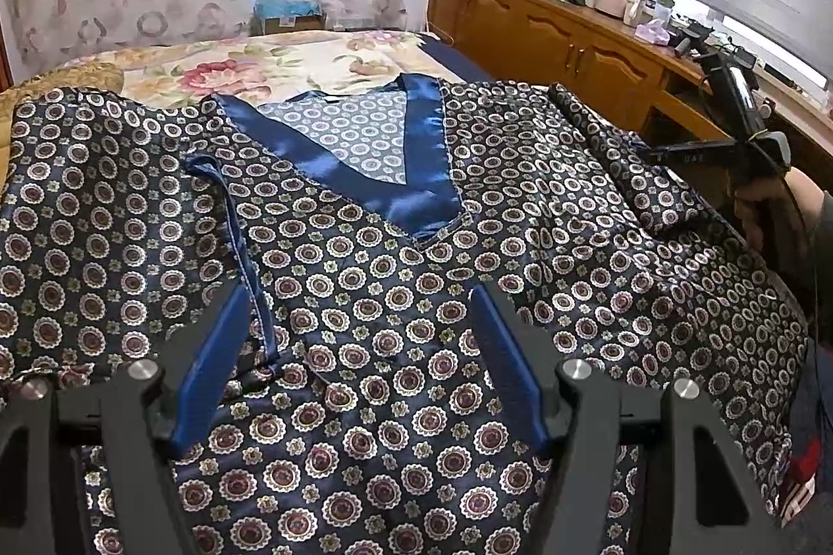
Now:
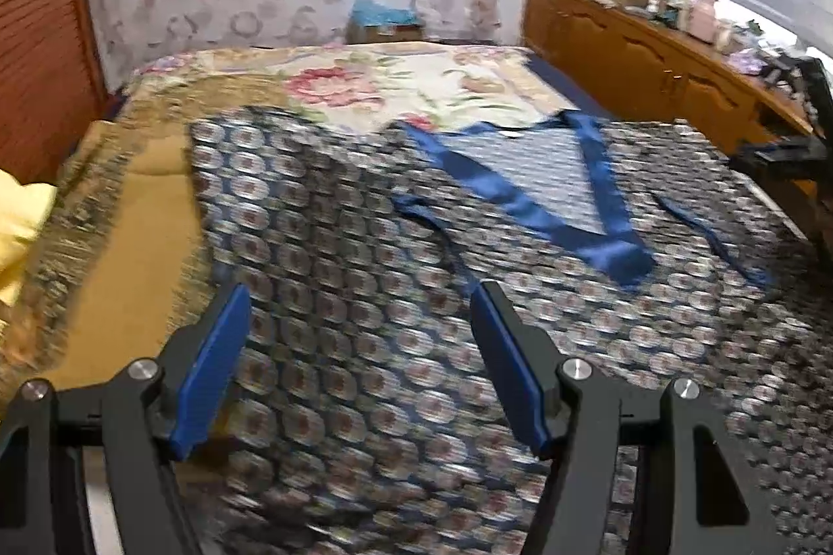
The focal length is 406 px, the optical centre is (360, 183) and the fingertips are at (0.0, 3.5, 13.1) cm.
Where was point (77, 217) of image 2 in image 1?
out of view
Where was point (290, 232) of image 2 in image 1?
[68, 183]
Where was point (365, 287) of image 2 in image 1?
[138, 233]
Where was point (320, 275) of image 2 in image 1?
[94, 220]
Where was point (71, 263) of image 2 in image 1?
out of view
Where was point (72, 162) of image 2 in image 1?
out of view
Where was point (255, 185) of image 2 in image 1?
[51, 149]
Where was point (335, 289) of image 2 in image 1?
[107, 232]
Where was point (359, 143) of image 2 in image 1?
[175, 115]
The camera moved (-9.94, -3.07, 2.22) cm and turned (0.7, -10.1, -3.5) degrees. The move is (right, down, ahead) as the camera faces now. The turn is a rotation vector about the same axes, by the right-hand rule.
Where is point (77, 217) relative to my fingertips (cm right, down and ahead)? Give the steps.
Same point in image 1: out of view, so can't triangulate
Depth by eye ≈ 18.9 cm
Right of the camera ≈ -16.1 cm
Down from the camera ≈ 2.0 cm
From the fingertips = (right, down, depth) - fingertips = (-16.1, 2.0, 18.9) - (0.0, 3.5, 13.1) = (-16.1, -1.5, 5.8) cm
Would the fingertips close on that exact spot? no
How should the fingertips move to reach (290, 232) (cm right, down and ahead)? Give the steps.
Same point in image 1: (68, 183)
Lens distortion: too large to triangulate
Depth by eye ≈ 20.0 cm
Right of the camera = (x - centre x) · depth / focal length = (290 - 360) · 20.0 / 406 = -3.4 cm
Down from the camera = (y - centre y) · depth / focal length = (232 - 183) · 20.0 / 406 = 2.4 cm
From the fingertips = (right, down, depth) - fingertips = (-3.4, 2.4, 20.0) - (0.0, 3.5, 13.1) = (-3.4, -1.1, 6.9) cm
Would the fingertips close on that exact spot? no
